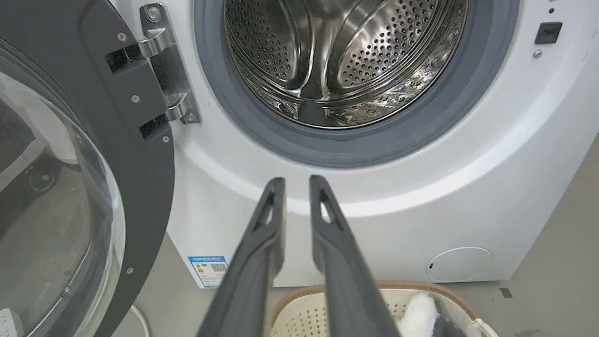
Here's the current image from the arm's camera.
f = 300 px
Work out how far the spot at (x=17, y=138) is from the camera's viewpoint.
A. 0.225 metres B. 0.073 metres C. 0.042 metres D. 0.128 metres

A.

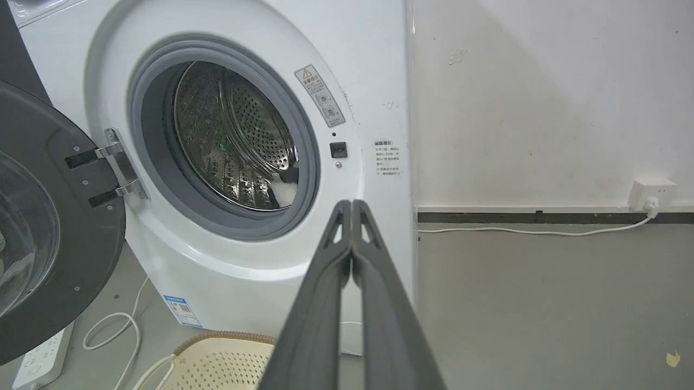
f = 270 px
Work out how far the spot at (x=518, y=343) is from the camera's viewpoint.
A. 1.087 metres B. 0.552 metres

B.

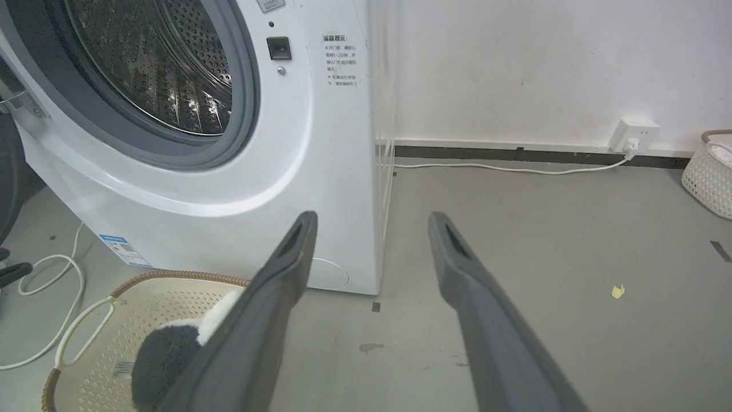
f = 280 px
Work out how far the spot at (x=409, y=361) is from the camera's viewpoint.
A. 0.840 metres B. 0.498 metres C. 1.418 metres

B.

